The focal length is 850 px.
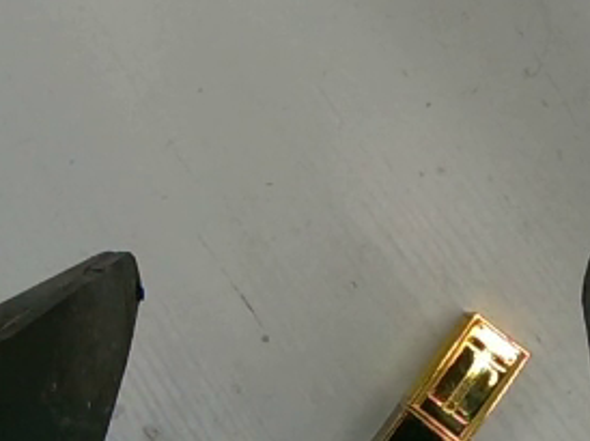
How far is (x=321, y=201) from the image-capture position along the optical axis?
0.962 feet

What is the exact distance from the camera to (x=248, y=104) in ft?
0.978

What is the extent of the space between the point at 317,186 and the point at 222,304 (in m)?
0.051

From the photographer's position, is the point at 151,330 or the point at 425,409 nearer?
the point at 425,409

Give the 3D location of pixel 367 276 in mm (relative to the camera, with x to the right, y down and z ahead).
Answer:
(25, 19, 290)

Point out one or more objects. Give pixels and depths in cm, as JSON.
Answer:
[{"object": "short black-gold tube", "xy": [429, 437], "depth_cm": 26.2}]

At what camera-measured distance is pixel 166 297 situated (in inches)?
11.53

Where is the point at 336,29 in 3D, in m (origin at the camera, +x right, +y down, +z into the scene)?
(0.015, -0.068, 0.299)

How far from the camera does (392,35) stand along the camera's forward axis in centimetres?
29.8

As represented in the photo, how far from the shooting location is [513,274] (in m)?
0.287

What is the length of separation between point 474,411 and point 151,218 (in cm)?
12.6

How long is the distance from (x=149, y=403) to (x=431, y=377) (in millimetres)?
94

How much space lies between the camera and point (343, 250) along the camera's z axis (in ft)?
0.955

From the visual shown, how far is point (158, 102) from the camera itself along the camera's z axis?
11.80 inches

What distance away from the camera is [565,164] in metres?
0.290
